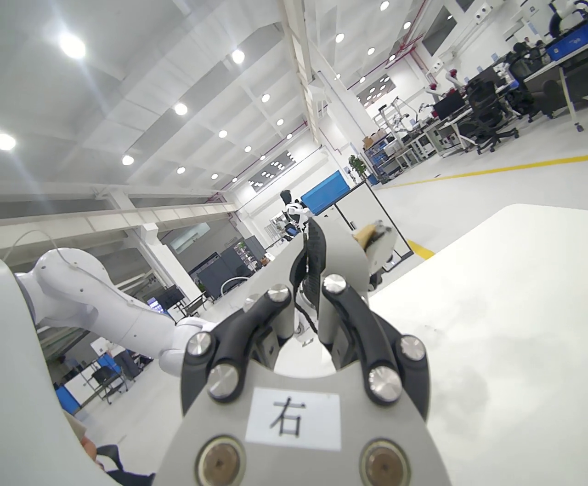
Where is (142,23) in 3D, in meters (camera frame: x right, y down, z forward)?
(-1.763, -2.296, 2.276)

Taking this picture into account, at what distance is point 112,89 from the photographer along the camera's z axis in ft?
8.650

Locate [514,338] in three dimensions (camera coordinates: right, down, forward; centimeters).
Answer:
(28.8, 14.8, 27.2)

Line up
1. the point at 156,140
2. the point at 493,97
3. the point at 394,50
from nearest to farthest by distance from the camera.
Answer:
the point at 493,97
the point at 156,140
the point at 394,50

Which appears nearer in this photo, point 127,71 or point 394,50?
point 127,71

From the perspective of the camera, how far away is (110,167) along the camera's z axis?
3.573 metres

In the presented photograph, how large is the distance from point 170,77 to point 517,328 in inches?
161.51

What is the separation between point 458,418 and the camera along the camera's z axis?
23.9cm

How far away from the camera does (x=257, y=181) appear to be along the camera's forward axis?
6584 millimetres

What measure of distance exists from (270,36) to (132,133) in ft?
9.100

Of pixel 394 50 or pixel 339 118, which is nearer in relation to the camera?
pixel 339 118

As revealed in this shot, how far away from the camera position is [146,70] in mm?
2716

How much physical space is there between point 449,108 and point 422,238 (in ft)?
10.024

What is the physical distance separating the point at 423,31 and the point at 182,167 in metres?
6.914

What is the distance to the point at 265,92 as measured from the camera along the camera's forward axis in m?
4.655

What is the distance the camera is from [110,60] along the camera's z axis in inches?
93.01

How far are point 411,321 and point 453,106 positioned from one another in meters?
4.875

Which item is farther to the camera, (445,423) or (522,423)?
(445,423)

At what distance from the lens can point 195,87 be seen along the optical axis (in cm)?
354.6

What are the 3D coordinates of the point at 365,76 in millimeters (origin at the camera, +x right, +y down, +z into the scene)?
(1904, -4193, 6055)

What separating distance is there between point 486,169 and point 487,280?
3.298 metres

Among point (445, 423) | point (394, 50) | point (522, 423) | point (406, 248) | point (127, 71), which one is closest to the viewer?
point (522, 423)

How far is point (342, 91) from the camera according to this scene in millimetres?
4785
